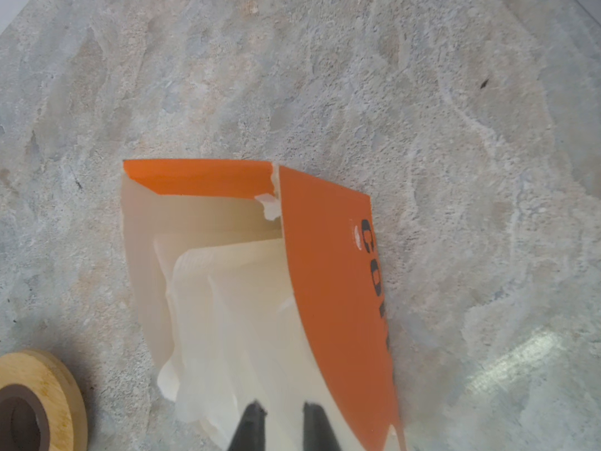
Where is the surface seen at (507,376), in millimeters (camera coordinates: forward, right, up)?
(199, 105, -72)

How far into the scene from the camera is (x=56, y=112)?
0.29 metres

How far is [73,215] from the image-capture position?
0.917 feet

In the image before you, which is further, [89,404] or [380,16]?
[89,404]

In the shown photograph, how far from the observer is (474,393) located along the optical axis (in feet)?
0.67

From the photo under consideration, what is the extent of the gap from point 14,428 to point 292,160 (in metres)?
0.26

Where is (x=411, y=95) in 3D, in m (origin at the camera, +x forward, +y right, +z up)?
(0.216, 0.063, 0.071)

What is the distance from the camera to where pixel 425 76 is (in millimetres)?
214

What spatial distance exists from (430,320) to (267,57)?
0.18 meters

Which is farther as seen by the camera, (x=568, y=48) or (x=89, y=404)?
(x=89, y=404)

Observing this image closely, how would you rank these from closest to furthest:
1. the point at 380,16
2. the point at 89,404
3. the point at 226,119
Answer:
the point at 380,16 → the point at 226,119 → the point at 89,404

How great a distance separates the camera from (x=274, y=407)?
125 millimetres

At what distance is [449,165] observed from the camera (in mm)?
210

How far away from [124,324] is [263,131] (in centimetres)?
16.1

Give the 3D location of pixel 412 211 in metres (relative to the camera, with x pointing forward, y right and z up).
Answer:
(0.214, 0.062, 0.008)

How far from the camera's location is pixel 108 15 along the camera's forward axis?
278mm

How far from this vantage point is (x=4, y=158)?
0.989 feet

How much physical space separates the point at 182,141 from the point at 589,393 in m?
0.27

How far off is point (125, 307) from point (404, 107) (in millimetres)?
224

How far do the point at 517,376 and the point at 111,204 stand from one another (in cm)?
27.4

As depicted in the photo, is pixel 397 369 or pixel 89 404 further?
pixel 89 404

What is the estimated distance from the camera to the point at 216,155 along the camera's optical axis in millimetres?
249

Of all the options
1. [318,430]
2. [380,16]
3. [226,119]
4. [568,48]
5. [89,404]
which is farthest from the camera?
[89,404]
